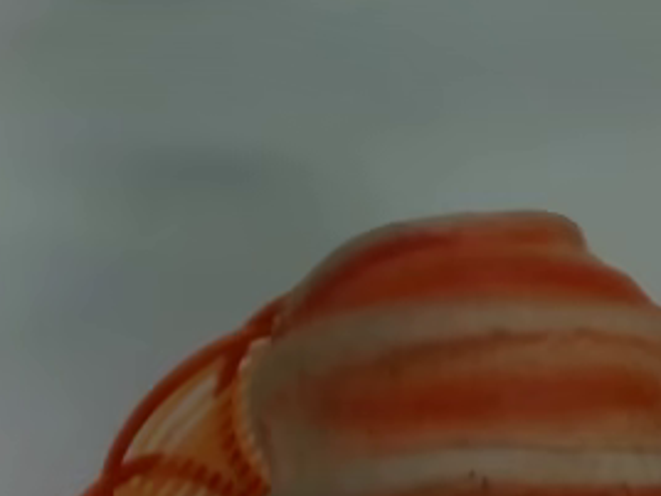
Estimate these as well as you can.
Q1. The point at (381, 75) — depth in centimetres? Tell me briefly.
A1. About 36.2 cm.

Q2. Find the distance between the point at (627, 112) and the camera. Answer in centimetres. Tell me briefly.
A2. 35.2 cm, roughly.

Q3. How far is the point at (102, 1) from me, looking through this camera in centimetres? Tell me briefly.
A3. Somewhere near 37.9 cm.

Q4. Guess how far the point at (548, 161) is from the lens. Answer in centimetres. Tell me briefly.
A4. Roughly 34.7 cm from the viewpoint.

